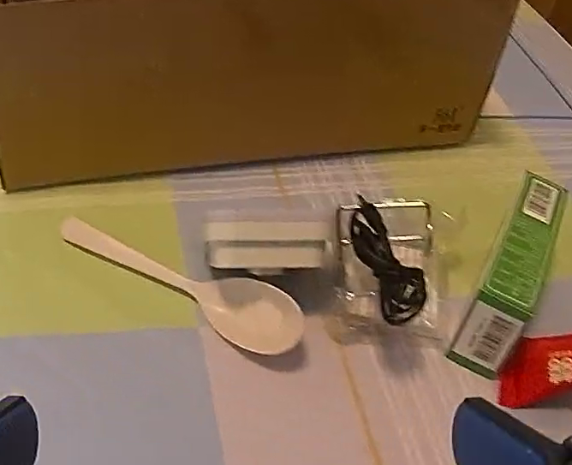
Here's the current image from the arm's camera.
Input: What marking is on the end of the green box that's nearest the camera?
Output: a barcode on a white label
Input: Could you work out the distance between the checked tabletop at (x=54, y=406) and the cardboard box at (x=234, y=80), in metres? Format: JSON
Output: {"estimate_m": 0.207}
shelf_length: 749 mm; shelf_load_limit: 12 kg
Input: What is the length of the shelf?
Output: 749 mm
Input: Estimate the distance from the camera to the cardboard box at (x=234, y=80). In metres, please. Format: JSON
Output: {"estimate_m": 0.367}
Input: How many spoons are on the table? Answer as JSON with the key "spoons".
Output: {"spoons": 1}
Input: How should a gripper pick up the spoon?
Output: Grasp it by the middle of its handle and lift it gently, keeping clear of the items next to its bowl.
